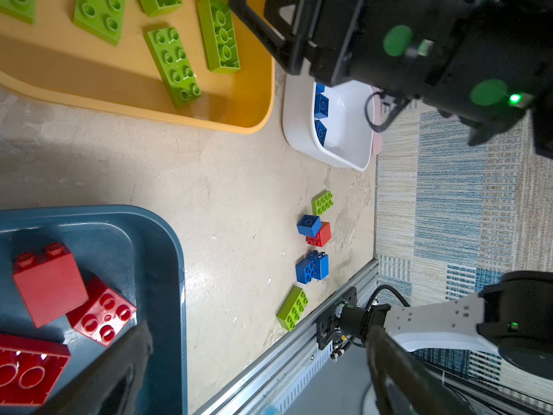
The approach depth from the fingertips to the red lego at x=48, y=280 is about 6 cm.
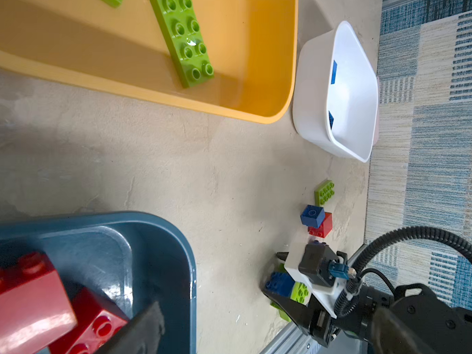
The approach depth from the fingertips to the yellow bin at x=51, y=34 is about 10 cm.
